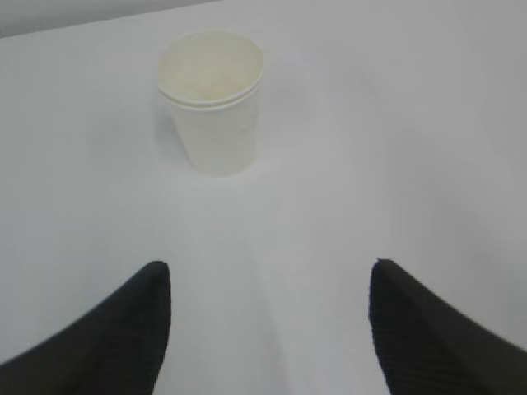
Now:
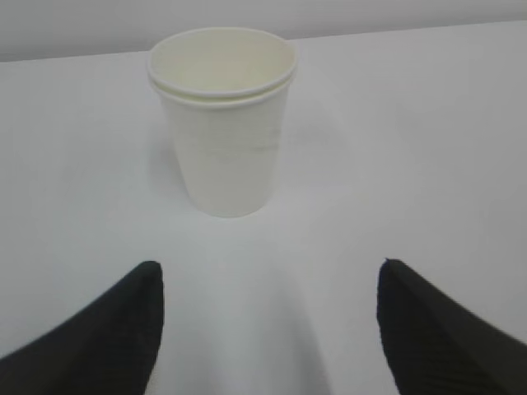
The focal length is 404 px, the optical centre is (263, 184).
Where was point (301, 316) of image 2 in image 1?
[278, 248]
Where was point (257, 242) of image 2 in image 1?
[245, 196]
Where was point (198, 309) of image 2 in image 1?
[208, 247]
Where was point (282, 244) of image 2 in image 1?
[264, 197]
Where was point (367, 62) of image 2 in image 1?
[335, 18]
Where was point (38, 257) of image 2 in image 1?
[89, 217]
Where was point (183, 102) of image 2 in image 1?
[184, 108]
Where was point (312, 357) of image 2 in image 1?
[285, 274]
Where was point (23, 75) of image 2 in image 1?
[31, 50]
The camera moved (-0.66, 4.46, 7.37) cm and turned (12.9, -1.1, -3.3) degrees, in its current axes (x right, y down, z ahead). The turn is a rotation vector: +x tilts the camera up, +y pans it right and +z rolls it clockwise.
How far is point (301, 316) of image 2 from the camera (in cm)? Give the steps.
Match in image 1: (278, 248)
Lens distortion: small
Corrected for the turn = (278, 248) rotated by (-12.9, 1.1, 3.3) degrees = (280, 348)
Shift in y = 348 − 316 = 32 px
Pixels from centre = 348 − 184 = 164 px
Depth = (focal length × move down − pixels from centre × move ahead) / shift = (404 × 4.46 − 164 × 7.37) / 32 = (1801.84 − 1208.68) / 32 = 593.16 / 32 = 18.5 cm
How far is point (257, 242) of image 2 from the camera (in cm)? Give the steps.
Match in image 1: (245, 196)
Lens distortion: small
Corrected for the turn = (245, 196) rotated by (-12.9, 1.1, 3.3) degrees = (249, 288)
Shift in y = 288 − 242 = 46 px
Pixels from centre = 288 − 184 = 104 px
Depth = (focal length × move down − pixels from centre × move ahead) / shift = (404 × 4.46 − 104 × 7.37) / 46 = (1801.84 − 766.48) / 46 = 1035.36 / 46 = 22.5 cm
